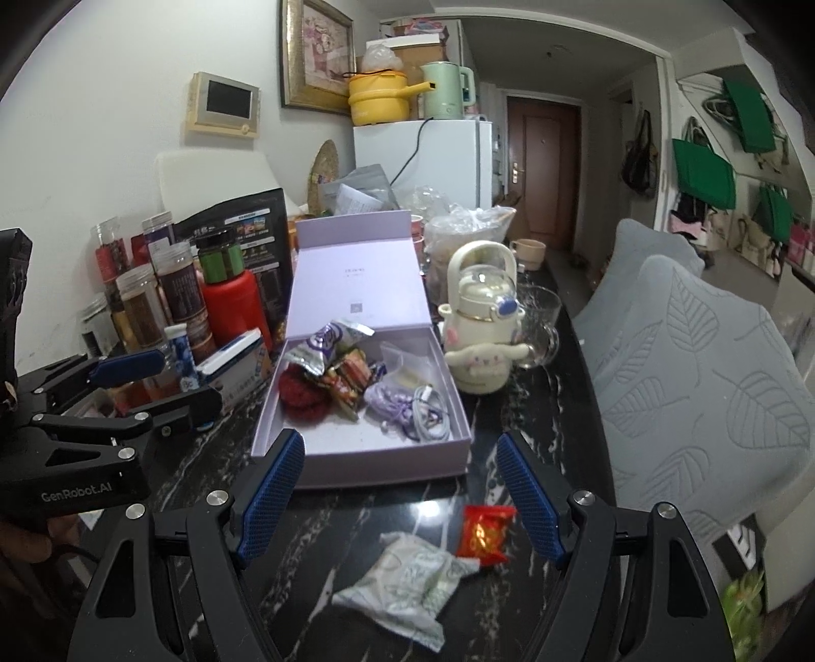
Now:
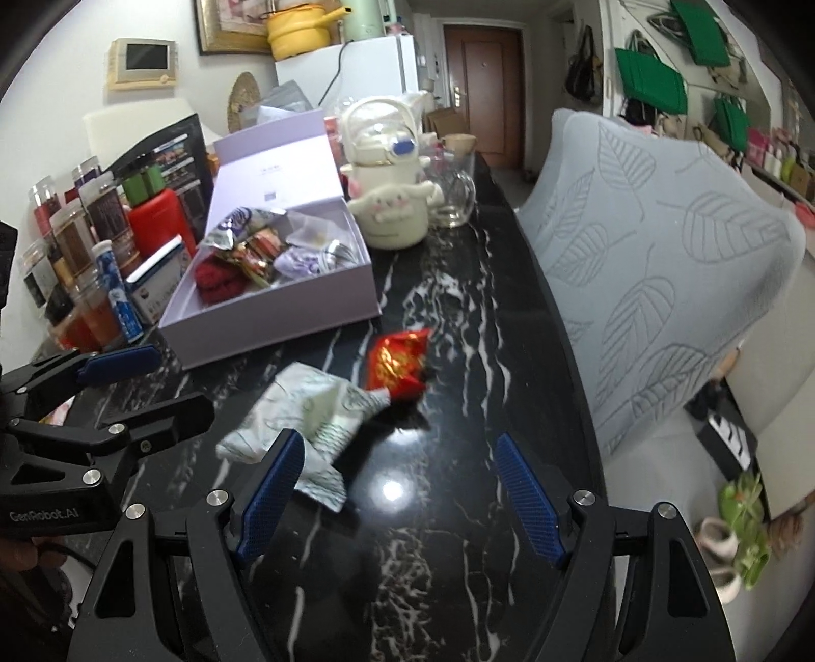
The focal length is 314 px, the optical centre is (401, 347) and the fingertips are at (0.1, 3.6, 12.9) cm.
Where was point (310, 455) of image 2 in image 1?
[421, 612]
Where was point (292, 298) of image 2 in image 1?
[394, 457]
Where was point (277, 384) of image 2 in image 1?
[391, 553]
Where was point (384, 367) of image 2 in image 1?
[477, 541]
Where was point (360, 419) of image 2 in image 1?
[457, 584]
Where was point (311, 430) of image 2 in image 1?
[421, 593]
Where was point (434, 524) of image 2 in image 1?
[498, 653]
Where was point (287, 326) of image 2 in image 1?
[381, 473]
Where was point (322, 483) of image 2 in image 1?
[428, 632]
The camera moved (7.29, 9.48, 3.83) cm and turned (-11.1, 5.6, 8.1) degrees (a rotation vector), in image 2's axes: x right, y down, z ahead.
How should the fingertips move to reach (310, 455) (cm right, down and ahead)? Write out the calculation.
Same point in image 1: (421, 612)
Lens distortion: too large to triangulate
Depth ≈ 16.2 cm
Right of the camera ≈ -5.0 cm
Down from the camera ≈ 6.0 cm
Offset = (right, down, depth) − fingertips = (-5.0, 6.0, 16.2) − (0.1, 3.6, 12.9) = (-5.1, 2.4, 3.3) cm
Between the fingers? no
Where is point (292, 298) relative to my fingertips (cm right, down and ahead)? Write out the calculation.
Same point in image 1: (394, 457)
Lens distortion: too large to triangulate
Depth ≈ 26.7 cm
Right of the camera ≈ -9.7 cm
Down from the camera ≈ -4.4 cm
Offset = (right, down, depth) − fingertips = (-9.7, -4.4, 26.7) − (0.1, 3.6, 12.9) = (-9.8, -8.0, 13.8) cm
Between the fingers? no
